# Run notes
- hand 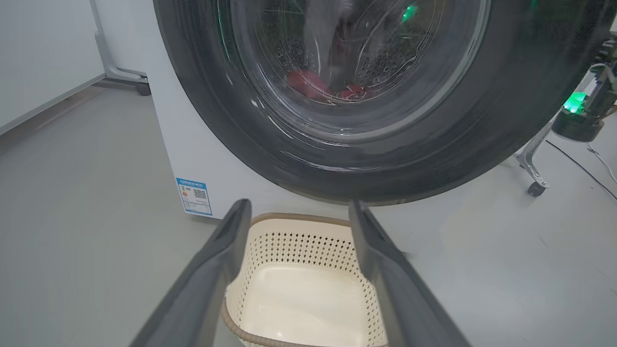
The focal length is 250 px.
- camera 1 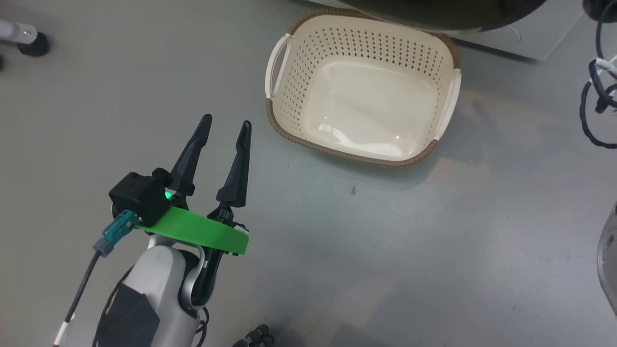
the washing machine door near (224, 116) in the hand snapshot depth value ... 36.2 cm
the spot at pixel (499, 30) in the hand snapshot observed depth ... 25.8 cm
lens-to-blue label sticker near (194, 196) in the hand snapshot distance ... 52.5 cm
